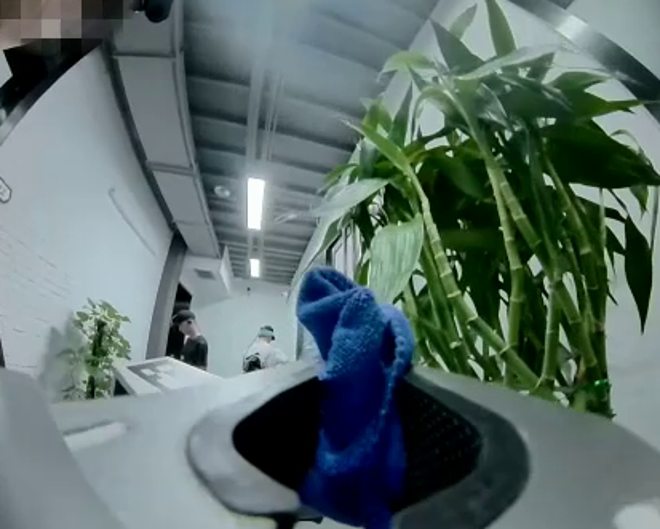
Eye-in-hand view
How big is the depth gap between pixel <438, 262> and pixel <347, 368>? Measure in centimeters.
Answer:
17.7 centimeters.
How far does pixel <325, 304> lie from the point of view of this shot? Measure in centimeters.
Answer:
10.0 centimeters.
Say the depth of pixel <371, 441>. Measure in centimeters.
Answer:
8.1 centimeters.
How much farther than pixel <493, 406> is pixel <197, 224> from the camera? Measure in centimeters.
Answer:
345.2 centimeters.
